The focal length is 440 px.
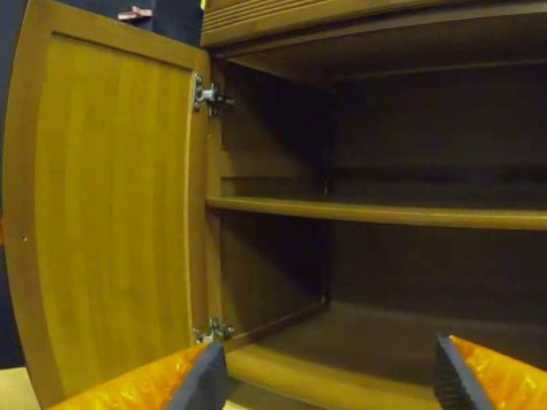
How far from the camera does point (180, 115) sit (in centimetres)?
51.9

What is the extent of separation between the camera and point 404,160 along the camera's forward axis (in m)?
0.691

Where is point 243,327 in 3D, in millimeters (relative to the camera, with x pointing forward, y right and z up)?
(647, -50, -218)

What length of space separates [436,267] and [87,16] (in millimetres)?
672

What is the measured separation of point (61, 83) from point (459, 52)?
1.567 feet

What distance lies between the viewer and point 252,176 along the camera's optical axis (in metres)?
0.627

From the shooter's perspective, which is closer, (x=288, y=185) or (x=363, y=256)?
(x=288, y=185)

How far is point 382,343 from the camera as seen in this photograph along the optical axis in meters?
0.652

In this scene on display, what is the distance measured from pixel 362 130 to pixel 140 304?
49.0 cm

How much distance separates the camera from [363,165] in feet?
2.410

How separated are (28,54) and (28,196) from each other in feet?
0.519

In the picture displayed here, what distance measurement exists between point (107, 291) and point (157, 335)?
10.6 cm

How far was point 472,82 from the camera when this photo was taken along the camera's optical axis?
611 millimetres

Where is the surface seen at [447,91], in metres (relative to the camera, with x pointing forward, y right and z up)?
(0.638, 0.283, 0.207)

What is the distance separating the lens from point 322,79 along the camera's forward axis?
0.690 m

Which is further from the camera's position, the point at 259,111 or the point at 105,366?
the point at 259,111

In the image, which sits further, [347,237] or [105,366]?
[347,237]

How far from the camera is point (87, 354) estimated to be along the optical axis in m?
0.443

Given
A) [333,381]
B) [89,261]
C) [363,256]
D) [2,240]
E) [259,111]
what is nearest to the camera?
[2,240]

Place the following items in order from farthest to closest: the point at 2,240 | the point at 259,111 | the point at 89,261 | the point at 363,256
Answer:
1. the point at 363,256
2. the point at 259,111
3. the point at 89,261
4. the point at 2,240

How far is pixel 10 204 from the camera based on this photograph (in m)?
0.365

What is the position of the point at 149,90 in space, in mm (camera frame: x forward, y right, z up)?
(478, -150, 149)

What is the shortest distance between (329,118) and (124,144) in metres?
0.410
